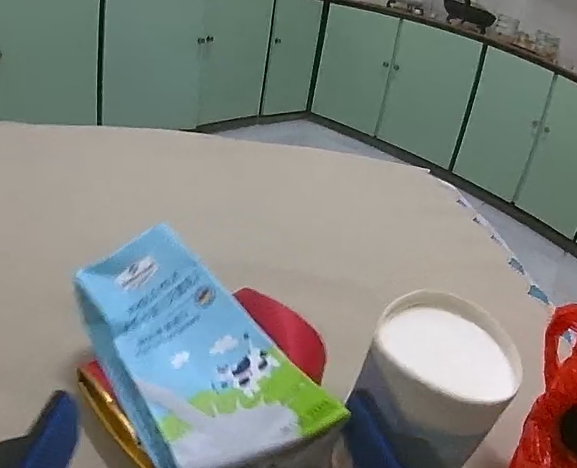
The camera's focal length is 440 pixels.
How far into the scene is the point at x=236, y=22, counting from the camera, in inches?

It's roughly 73.1 in from the lens.

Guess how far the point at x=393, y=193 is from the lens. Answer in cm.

I'd estimate 41.8 cm.

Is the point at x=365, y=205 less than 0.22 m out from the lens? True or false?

False.

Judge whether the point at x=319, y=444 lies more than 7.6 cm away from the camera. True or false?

True.

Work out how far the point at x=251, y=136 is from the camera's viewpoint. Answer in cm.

It's about 213.0 cm away.

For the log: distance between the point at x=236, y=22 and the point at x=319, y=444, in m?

~2.045 m

